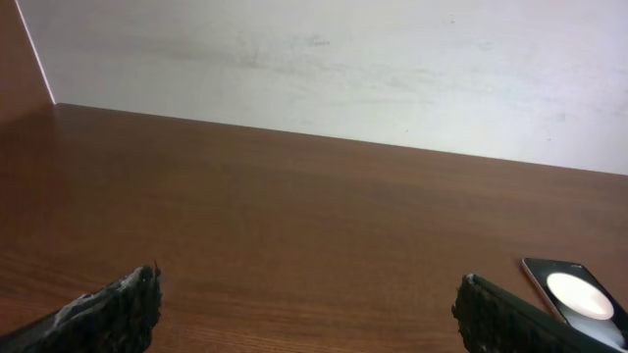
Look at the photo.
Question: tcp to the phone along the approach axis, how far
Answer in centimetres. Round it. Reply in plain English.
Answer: About 16 cm along the axis.

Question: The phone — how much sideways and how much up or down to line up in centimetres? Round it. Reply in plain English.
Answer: 27 cm to the right and 18 cm down, then it's aligned.

